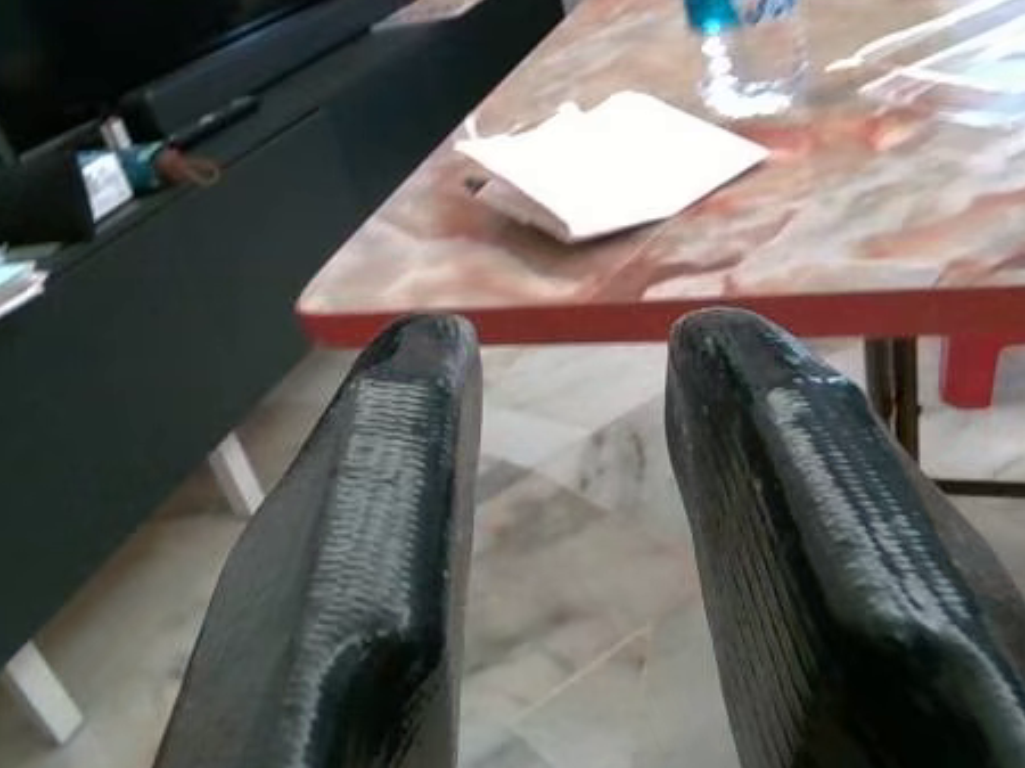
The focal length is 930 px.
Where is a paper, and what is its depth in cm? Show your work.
Pixel: (604, 162)
Endpoints: (482, 200), (723, 129)
Size in pixels = √((723 - 482)² + (200 - 129)²) = 251 px
True size ≈ 11.2 cm
Distance from the camera = focal length · true size / size in pixels = 930 · 11.2 / 251 = 41.5 cm
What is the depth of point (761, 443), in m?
0.070
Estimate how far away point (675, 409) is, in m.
0.097
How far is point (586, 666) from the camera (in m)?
1.050
